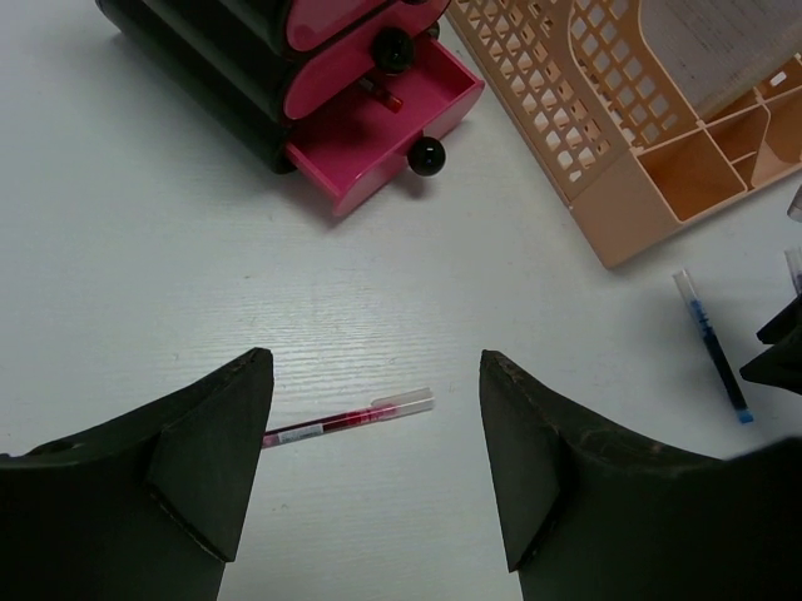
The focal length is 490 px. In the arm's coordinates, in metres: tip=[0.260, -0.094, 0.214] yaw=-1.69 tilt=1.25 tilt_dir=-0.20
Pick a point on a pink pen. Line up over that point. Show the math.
Pink pen: pixel (419, 401)
Where the gripper would land: (310, 430)
Error right in the image ≈ 0.078 m
Error up in the image ≈ 0.024 m
Image right, in the arm's axes = (cos(yaw), sin(yaw)) = (cos(-1.69), sin(-1.69)) = (-0.119, -0.993)
Image up, in the arm's axes = (-sin(yaw), cos(yaw)) = (0.993, -0.119)
Move = error right · image right + error up · image up = 0.078 · (-0.119, -0.993) + 0.024 · (0.993, -0.119) = (0.015, -0.080) m
Goal = tip + move = (0.260, -0.094) + (0.015, -0.080) = (0.275, -0.174) m
Length of the move = √(0.015² + (-0.080)²) = 0.081 m
Already lined up (within 0.02 m)? 0.081 ≥ 0.02, so no
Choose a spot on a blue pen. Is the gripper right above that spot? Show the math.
Blue pen: pixel (683, 281)
Where the gripper would land: (310, 430)
Error right in the image ≈ 0.333 m
Error up in the image ≈ 0.145 m
Image right, in the arm's axes = (cos(yaw), sin(yaw)) = (cos(-1.69), sin(-1.69)) = (-0.119, -0.993)
Image up, in the arm's axes = (-sin(yaw), cos(yaw)) = (0.993, -0.119)
Move = error right · image right + error up · image up = 0.333 · (-0.119, -0.993) + 0.145 · (0.993, -0.119) = (0.104, -0.348) m
Goal = tip + move = (0.260, -0.094) + (0.104, -0.348) = (0.364, -0.442) m
Length of the move = √(0.104² + (-0.348)²) = 0.363 m
Lined up (within 0.02 m)? 0.363 ≥ 0.02, so no
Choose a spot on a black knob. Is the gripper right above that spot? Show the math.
Black knob: pixel (427, 153)
Where the gripper would land: (310, 430)
Error right in the image ≈ 0.072 m
Error up in the image ≈ 0.207 m
Image right, in the arm's axes = (cos(yaw), sin(yaw)) = (cos(-1.69), sin(-1.69)) = (-0.119, -0.993)
Image up, in the arm's axes = (-sin(yaw), cos(yaw)) = (0.993, -0.119)
Move = error right · image right + error up · image up = 0.072 · (-0.119, -0.993) + 0.207 · (0.993, -0.119) = (0.197, -0.096) m
Goal = tip + move = (0.260, -0.094) + (0.197, -0.096) = (0.457, -0.190) m
Length of the move = √(0.197² + (-0.096)²) = 0.219 m
Lined up (within 0.02 m)? 0.219 ≥ 0.02, so no
